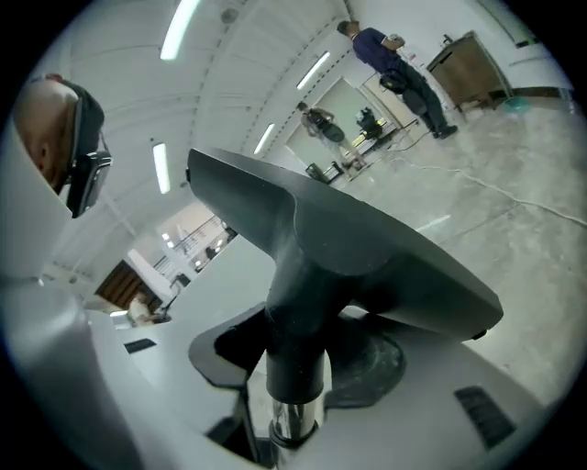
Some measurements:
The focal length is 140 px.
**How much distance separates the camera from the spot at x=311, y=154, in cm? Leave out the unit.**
460.2

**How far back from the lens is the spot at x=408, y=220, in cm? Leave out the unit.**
64.0

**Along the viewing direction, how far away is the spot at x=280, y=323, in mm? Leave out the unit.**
70

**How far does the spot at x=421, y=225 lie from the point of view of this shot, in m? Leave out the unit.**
0.545

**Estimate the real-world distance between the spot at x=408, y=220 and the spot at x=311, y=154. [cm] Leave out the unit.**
489.9

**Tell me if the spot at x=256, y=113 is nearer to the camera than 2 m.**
No.

